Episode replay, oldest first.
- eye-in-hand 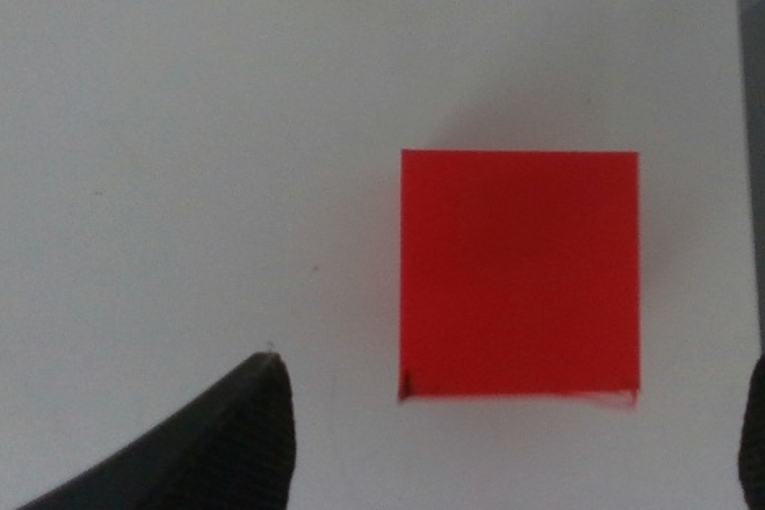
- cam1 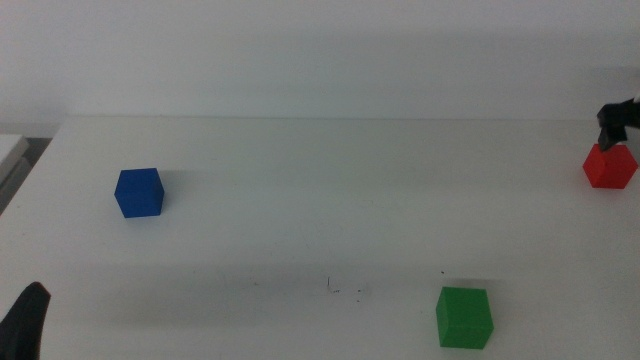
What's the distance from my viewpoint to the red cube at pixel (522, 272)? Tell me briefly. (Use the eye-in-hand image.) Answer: Roughly 15cm from the viewpoint.
